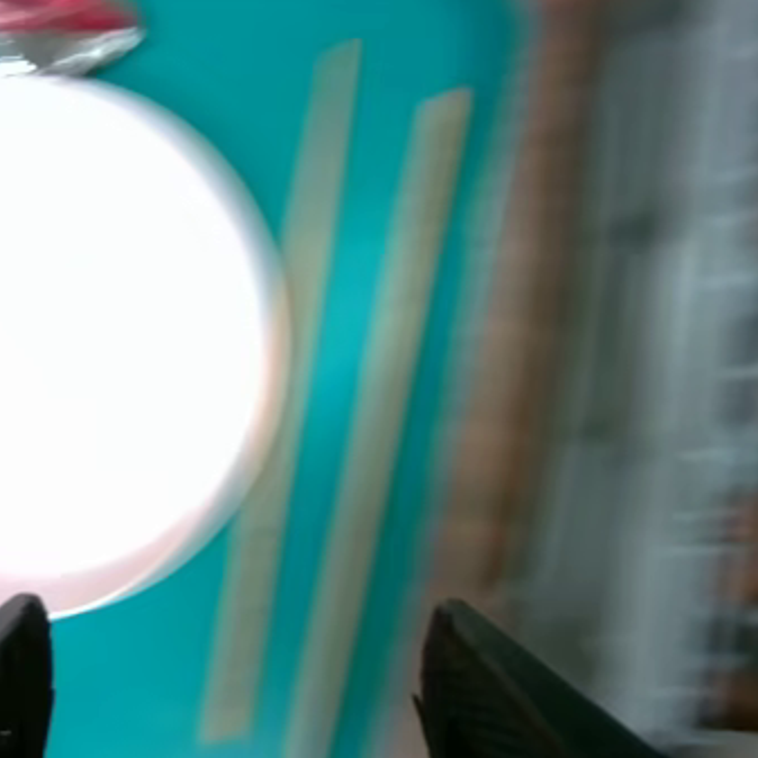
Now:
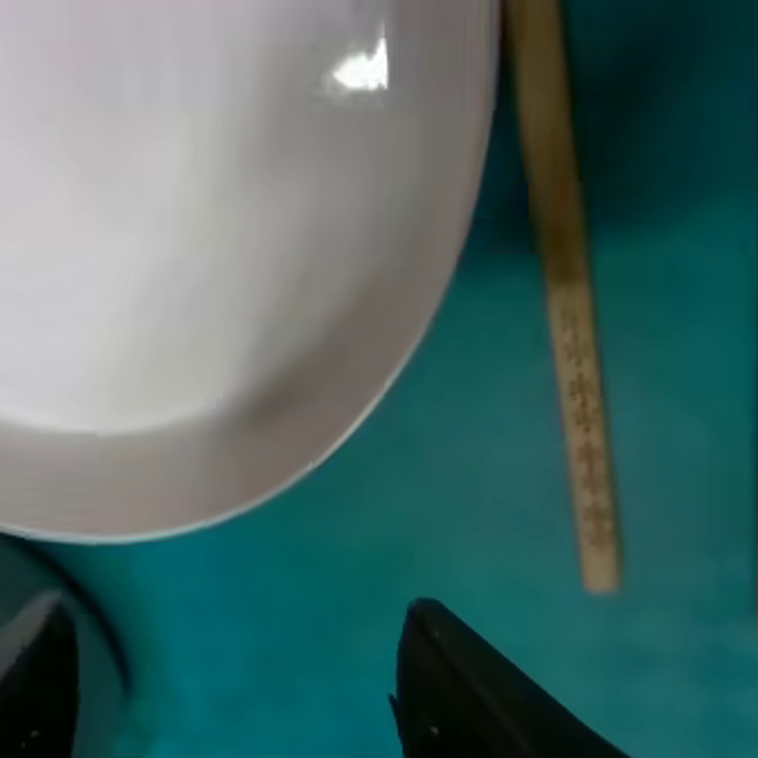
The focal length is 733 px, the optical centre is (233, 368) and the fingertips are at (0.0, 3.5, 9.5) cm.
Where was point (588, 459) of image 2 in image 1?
[234, 654]
